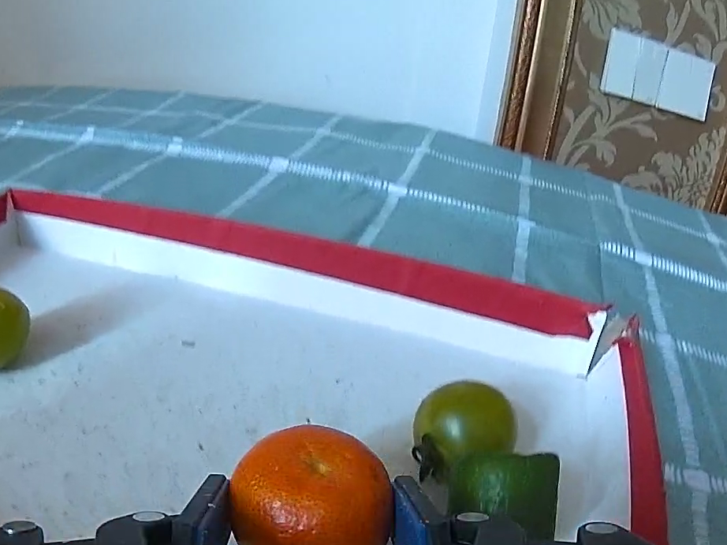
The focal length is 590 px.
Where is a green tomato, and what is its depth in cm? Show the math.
Pixel: (466, 418)
Opposite edges: (412, 448), (509, 400)
Apparent span = sqrt((509 - 412)**2 + (448 - 400)**2) = 108 px
Actual span ~ 3.5 cm
Depth = focal length * actual span / apparent span = 590 * 3.5 / 108 = 19.1 cm
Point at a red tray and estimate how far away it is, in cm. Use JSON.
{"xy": [300, 244], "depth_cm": 25.6}
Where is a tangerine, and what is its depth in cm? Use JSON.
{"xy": [312, 505], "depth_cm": 11.9}
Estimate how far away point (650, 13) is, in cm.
57.1
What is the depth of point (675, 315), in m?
0.299
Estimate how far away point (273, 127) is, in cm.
49.3
